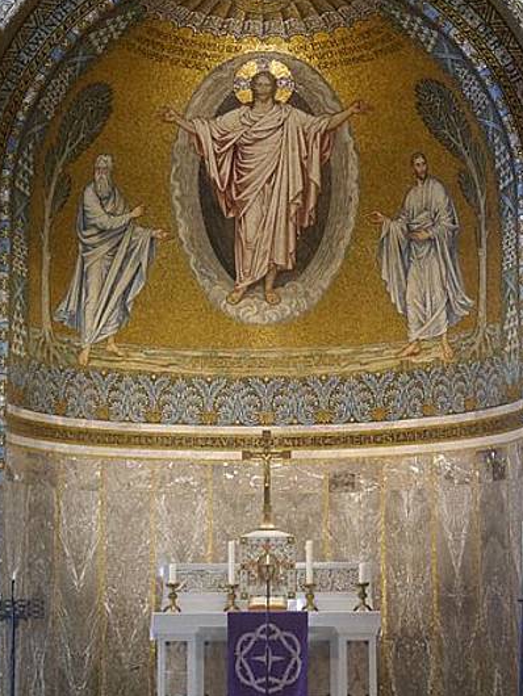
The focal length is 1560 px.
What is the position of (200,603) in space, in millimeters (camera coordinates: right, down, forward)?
(-737, 3084, 18945)

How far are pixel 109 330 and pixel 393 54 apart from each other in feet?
17.1

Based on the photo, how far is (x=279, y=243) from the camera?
2122 centimetres

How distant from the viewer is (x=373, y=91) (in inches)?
815

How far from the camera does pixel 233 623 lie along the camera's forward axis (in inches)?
625

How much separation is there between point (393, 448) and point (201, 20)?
6165mm

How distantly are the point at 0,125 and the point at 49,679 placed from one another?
22.4 feet

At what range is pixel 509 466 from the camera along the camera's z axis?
19.3m

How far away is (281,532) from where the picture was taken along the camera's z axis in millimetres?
19716

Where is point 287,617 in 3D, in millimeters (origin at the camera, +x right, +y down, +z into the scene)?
(263, 2770, 16101)

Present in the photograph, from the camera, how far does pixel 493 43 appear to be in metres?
19.2

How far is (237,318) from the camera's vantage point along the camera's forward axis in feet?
69.9

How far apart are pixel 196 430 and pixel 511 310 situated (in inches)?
178

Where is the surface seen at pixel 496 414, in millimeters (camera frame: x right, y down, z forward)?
(2937, 831, 19566)

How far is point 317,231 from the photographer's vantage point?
21.2 m

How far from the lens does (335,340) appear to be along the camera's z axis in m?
21.1

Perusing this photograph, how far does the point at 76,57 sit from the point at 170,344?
13.2 ft

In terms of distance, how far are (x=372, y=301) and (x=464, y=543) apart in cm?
350
